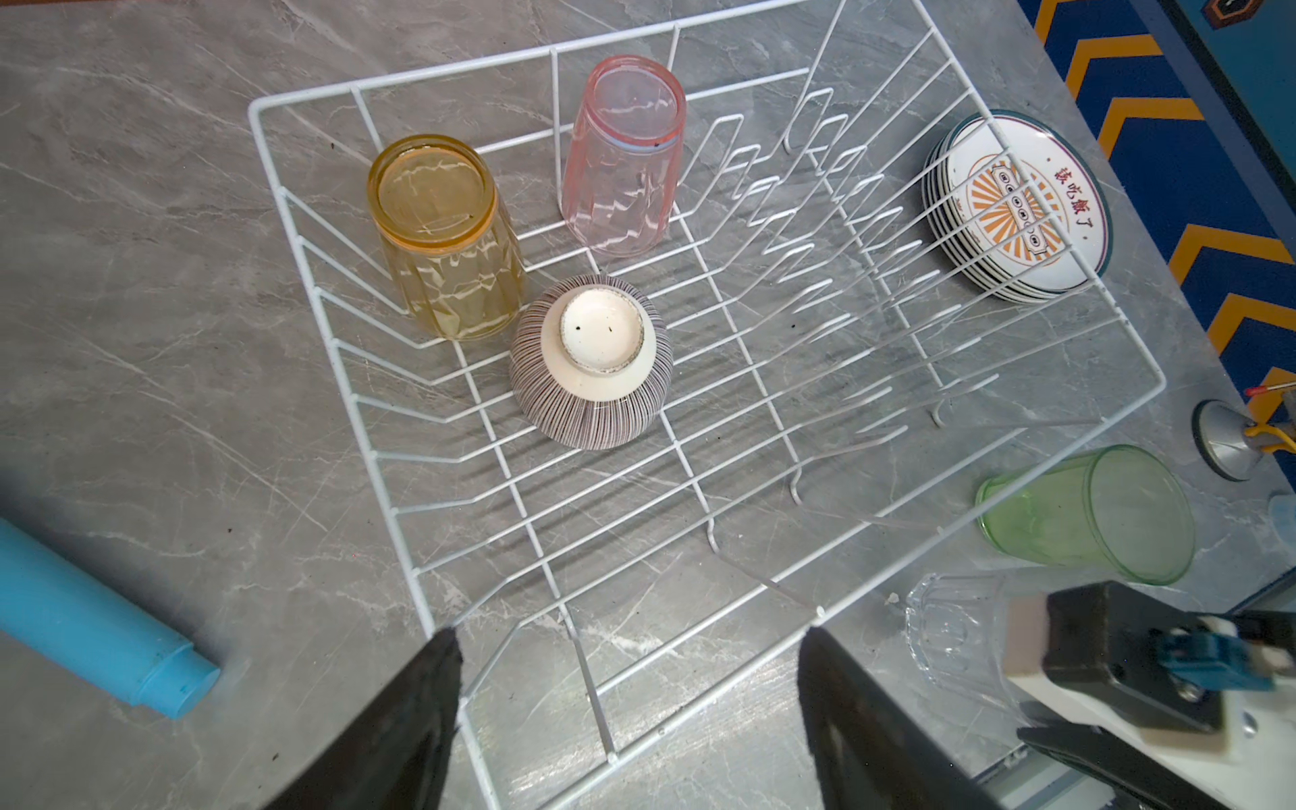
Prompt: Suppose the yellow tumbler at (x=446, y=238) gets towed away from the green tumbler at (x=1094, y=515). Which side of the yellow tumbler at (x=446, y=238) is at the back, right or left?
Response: right

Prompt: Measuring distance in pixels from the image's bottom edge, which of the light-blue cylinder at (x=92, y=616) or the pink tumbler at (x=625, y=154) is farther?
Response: the pink tumbler

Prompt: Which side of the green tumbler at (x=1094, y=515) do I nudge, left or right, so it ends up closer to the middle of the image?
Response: right

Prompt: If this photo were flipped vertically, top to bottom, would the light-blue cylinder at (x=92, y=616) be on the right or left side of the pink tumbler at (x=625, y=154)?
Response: left

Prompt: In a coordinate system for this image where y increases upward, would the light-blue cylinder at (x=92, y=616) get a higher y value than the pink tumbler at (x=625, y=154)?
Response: no

